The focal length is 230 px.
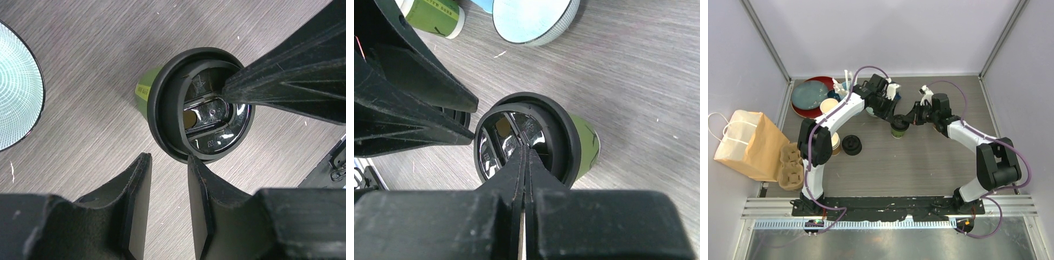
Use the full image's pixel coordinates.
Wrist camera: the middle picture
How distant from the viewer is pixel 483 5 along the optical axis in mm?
342

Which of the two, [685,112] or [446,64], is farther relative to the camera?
[446,64]

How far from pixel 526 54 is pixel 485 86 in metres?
0.09

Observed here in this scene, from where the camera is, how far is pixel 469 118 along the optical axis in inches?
14.66

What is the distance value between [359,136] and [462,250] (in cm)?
13.7

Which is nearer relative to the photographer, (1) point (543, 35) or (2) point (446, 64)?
(1) point (543, 35)

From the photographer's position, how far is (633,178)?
22.3 cm

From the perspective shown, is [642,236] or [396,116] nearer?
[642,236]

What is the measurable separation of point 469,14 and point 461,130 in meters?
0.32

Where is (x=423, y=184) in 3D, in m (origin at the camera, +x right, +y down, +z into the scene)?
(-0.199, 0.105, 0.437)

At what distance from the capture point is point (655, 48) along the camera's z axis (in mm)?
220

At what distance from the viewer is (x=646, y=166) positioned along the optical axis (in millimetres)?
217

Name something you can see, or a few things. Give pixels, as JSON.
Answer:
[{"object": "green-walled cup", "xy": [585, 144]}]

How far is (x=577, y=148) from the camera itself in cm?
14.9

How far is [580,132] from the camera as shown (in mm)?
173

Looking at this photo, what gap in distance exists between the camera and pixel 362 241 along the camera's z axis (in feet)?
0.10

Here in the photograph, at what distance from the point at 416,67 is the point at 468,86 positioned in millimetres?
236

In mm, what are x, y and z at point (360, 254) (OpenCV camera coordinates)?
(-21, 16, 30)
